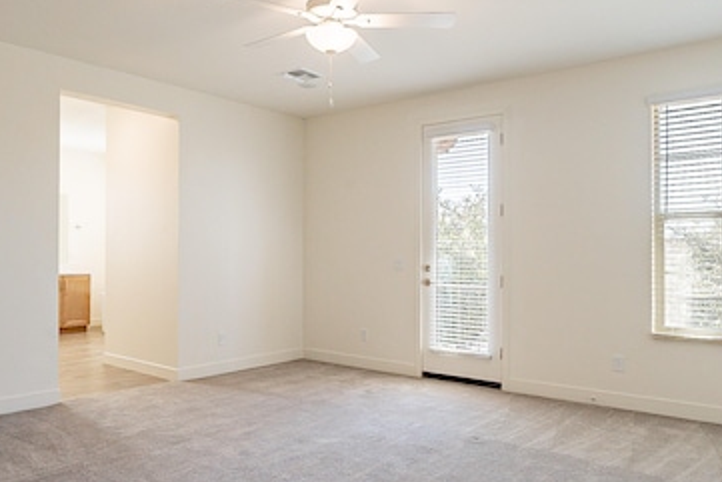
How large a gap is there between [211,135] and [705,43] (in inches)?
167

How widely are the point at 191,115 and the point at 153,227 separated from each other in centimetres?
119

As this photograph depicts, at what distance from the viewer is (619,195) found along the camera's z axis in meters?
5.40

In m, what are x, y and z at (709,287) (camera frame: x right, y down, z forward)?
(2.56, 0.35, 5.07)

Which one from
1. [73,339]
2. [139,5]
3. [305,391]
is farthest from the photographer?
[73,339]

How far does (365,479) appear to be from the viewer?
3460 millimetres

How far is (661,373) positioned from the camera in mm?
5222

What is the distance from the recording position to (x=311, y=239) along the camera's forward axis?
7.25 metres

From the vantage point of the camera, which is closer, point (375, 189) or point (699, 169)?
point (699, 169)

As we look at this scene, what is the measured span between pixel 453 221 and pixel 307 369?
7.12 feet

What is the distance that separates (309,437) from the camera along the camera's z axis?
4.18 metres

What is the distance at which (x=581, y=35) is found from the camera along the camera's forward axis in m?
4.80

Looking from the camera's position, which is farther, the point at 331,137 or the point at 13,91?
the point at 331,137

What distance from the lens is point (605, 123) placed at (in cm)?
547

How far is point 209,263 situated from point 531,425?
10.8 feet

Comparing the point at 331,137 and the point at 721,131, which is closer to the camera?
the point at 721,131

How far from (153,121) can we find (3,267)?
7.56ft

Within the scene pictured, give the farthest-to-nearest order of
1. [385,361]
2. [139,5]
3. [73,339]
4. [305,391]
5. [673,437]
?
[73,339] > [385,361] > [305,391] > [673,437] > [139,5]

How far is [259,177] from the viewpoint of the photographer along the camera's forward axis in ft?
22.1

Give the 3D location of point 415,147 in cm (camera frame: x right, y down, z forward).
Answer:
(51, -96, 648)

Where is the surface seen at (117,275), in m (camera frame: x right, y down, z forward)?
(-2.67, 0.37, 6.43)

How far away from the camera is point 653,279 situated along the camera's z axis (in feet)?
17.2

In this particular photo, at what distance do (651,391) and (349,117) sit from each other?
3912mm
